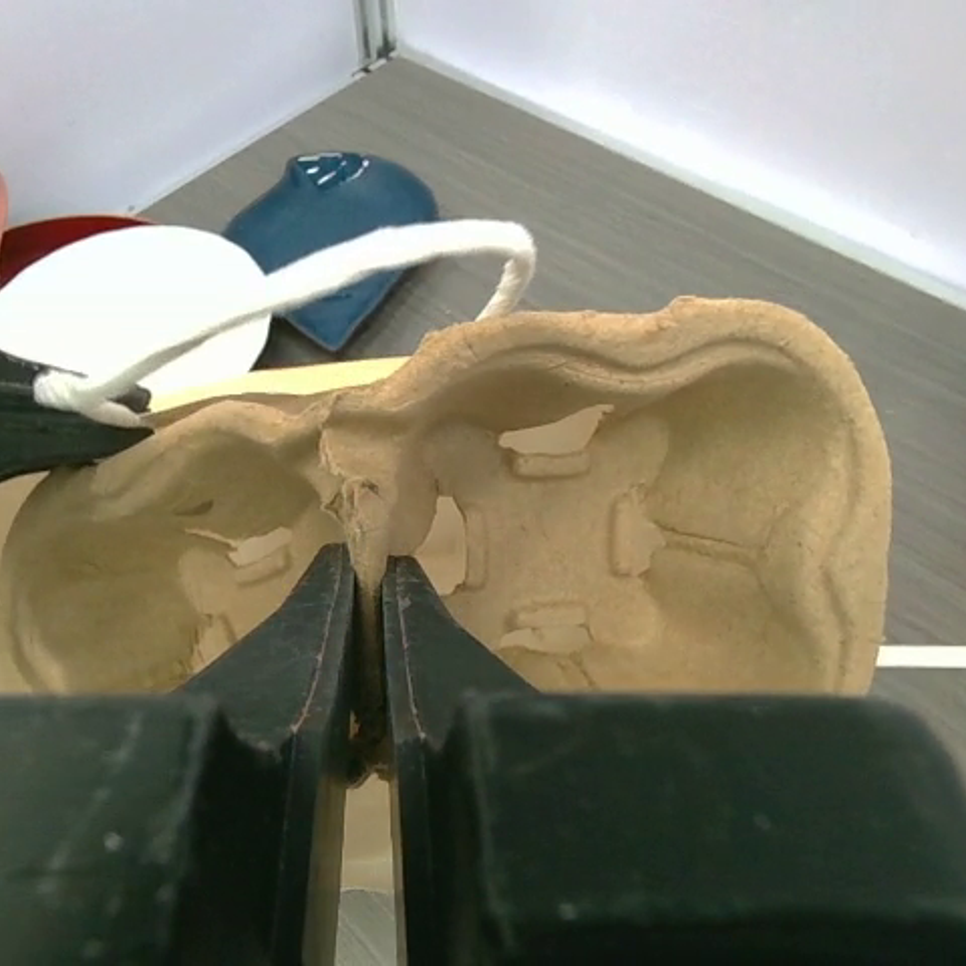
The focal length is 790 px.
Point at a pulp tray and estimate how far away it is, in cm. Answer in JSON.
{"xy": [701, 506], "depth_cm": 16.4}
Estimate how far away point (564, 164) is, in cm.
64.6
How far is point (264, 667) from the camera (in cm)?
9.0
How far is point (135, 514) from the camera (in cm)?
17.6
